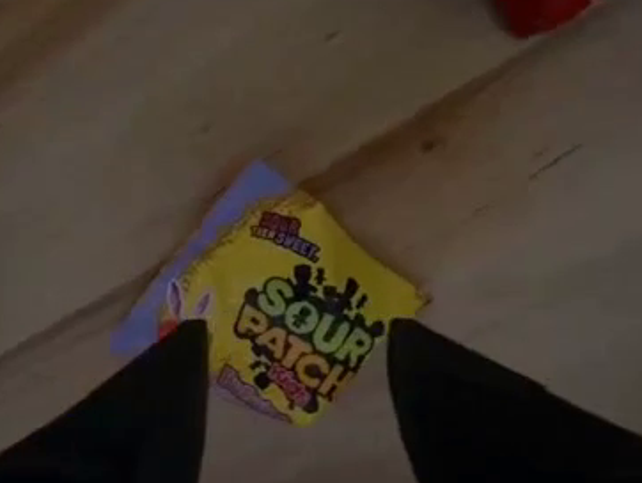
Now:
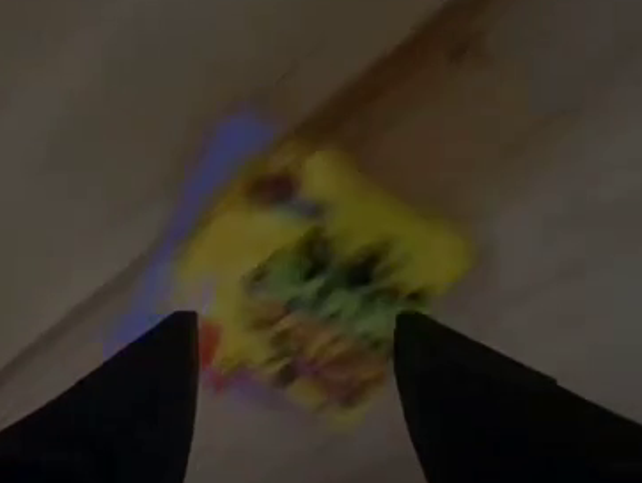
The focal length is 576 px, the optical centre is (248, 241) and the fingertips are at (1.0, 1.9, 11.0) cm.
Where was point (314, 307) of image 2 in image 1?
[294, 325]
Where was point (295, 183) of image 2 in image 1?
[294, 227]
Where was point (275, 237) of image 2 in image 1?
[276, 263]
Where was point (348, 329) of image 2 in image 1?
[319, 345]
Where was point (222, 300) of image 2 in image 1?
[220, 313]
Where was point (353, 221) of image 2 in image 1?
[333, 263]
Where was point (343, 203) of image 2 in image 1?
[328, 247]
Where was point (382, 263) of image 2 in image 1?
[354, 296]
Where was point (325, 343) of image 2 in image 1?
[298, 355]
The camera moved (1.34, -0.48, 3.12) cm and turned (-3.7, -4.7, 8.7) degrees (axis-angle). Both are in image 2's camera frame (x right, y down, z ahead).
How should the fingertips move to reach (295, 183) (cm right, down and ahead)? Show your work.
Same point in image 1: (294, 227)
Lens distortion: small
Without the rotation = (294, 227) rotated by (3.7, 4.7, -8.7) degrees = (337, 179)
Shift in x = 337 − 295 = 42 px
Pixels from centre = 337 − 248 = 89 px
Depth = (focal length × move right − pixels from centre × move ahead) / shift = (576 × 1.34 − 89 × 3.12) / 42 = (771.84 − 277.68) / 42 = 494.16 / 42 = 11.8 cm
Right of the camera = (x − centre x) × depth / focal length = (295 − 248) × 11.8 / 576 = 1.0 cm
Down from the camera = (y − centre y) × depth / focal length = (183 − 241) × 11.8 / 576 = -1.2 cm
Offset = (right, down, depth) − fingertips = (1.0, -1.2, 11.8) − (1.0, 1.9, 11.0) = (0.0, -3.1, 0.8) cm
Between the fingers? no
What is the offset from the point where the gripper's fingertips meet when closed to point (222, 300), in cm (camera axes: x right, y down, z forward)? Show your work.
Same point in image 1: (220, 313)
Lens distortion: small
Without the rotation = (220, 313) rotated by (3.7, 4.7, -8.7) degrees = (275, 275)
Shift in x = 275 − 222 = 53 px
Pixels from centre = 275 − 248 = 27 px
Depth = (focal length × move right − pixels from centre × move ahead) / shift = (576 × 1.34 − 27 × 3.12) / 53 = (771.84 − 84.24) / 53 = 687.6 / 53 = 13.0 cm
Right of the camera = (x − centre x) × depth / focal length = (222 − 248) × 13.0 / 576 = -0.6 cm
Down from the camera = (y − centre y) × depth / focal length = (300 − 241) × 13.0 / 576 = 1.3 cm
Offset = (right, down, depth) − fingertips = (-0.6, 1.3, 13.0) − (1.0, 1.9, 11.0) = (-1.6, -0.6, 2.0) cm
Between the fingers? no
